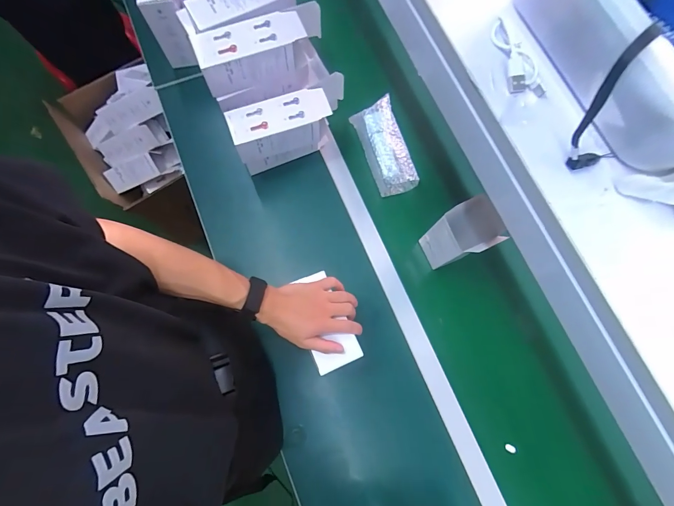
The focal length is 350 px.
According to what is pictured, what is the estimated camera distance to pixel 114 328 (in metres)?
0.289

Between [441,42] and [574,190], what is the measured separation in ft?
0.532

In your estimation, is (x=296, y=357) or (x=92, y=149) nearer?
(x=296, y=357)

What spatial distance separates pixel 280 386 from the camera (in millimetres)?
659

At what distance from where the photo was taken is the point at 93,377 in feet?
0.852

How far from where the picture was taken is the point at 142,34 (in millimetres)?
776

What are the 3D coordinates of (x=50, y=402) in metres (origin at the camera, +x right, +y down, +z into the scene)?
(-0.185, 0.096, 0.223)

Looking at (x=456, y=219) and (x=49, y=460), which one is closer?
(x=49, y=460)

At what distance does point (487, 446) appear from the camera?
2.174ft

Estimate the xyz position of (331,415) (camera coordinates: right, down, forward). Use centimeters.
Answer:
(-1.0, 30.1, 63.9)

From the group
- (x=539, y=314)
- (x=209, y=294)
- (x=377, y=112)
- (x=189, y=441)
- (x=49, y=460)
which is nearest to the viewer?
(x=49, y=460)

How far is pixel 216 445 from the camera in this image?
0.348 meters

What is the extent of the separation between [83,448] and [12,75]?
204.9cm

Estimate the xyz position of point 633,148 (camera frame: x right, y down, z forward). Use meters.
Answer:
(0.219, -0.077, 0.256)

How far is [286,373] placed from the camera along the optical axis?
66.9 centimetres

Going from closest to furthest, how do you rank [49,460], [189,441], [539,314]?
[49,460]
[189,441]
[539,314]

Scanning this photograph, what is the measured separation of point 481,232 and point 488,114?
393 millimetres

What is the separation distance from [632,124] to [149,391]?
0.430 m

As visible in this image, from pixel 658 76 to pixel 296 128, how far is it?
0.532 metres

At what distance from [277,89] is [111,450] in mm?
642

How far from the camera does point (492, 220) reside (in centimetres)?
61.8

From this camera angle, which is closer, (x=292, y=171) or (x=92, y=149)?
(x=292, y=171)

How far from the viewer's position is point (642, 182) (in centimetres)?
24.8
